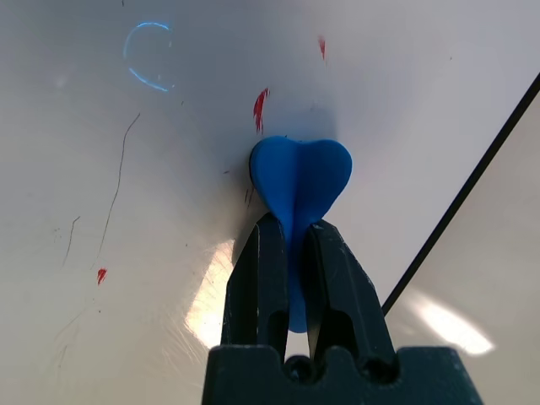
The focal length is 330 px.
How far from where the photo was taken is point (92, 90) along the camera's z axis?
0.343 feet

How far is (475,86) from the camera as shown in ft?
0.41

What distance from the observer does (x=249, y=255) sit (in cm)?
9.6

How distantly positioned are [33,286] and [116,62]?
90mm

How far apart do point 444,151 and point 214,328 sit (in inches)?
4.96

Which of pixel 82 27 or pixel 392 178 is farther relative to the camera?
pixel 392 178

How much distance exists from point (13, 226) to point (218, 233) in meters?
0.07

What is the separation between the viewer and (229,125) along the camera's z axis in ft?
0.38

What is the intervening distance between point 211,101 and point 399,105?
0.07m

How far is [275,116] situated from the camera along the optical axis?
0.12 meters

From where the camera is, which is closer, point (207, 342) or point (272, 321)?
point (272, 321)

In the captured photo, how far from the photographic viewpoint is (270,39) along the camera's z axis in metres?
0.11

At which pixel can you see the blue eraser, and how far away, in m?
(301, 180), 0.114 m

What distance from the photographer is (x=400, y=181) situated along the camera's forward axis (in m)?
0.14

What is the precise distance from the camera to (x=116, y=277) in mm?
130

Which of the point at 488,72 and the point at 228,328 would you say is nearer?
the point at 228,328

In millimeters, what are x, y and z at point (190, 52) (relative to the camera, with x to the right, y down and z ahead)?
(-24, -47, 105)

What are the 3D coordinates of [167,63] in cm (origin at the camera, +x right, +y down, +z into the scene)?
(-3.1, -4.4, 10.5)

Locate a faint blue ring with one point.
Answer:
(149, 67)
